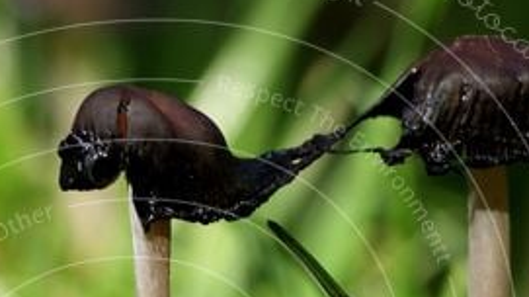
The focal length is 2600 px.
**Question:** Let me know the depth of the dark mushroom cap at pixel [172, 157].
**Answer:** Looks like 35.8 centimeters.

**Question:** is the camera less than 20 centimeters away from the mushroom at pixel [162, 196]
**Answer:** Nope

**Question:** is the spot at [190, 165] closer than 28 centimeters to the camera
**Answer:** Nope

**Question:** How far back from the lens is the spot at [166, 172]?
**Answer:** Its depth is about 35.8 centimeters.

**Question:** Where along the depth axis is the spot at [487, 202], counting from the camera?
**Answer:** Around 37.1 centimeters.

**Question:** Say how far the mushroom at pixel [162, 196] is from the dark mushroom cap at pixel [172, 157].
**Answer:** About 0.7 centimeters, straight-line.

